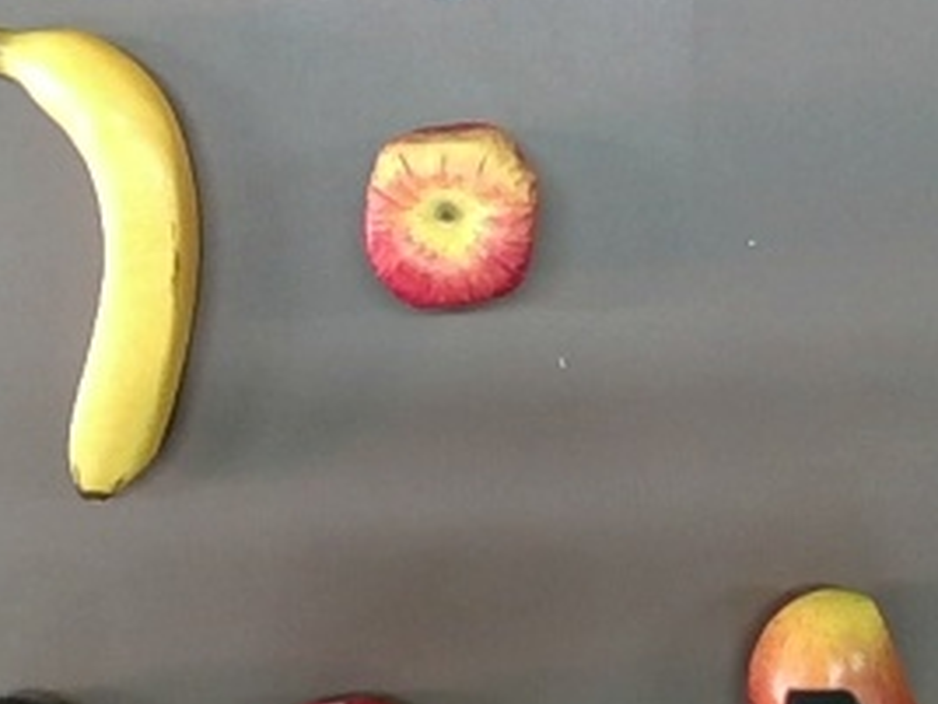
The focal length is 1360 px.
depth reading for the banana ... 52 centimetres
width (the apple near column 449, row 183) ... 6 centimetres
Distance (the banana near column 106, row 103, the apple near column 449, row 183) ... 14 centimetres
